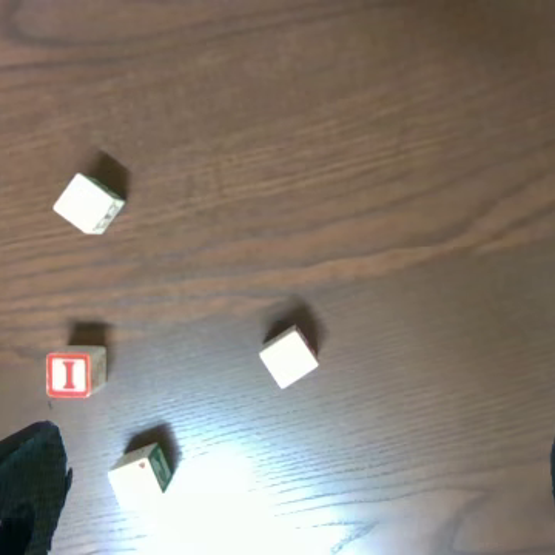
[request] A vertical line sweeps across the photo from right to left. Which does it reach last, the pale block located at column 285, row 355 or the red-edged block located at column 77, row 364?
[reply] the red-edged block
[request] Mirror this picture across its vertical midline: is the red-edged block located at column 77, row 364 now right or left of centre?
[reply] right
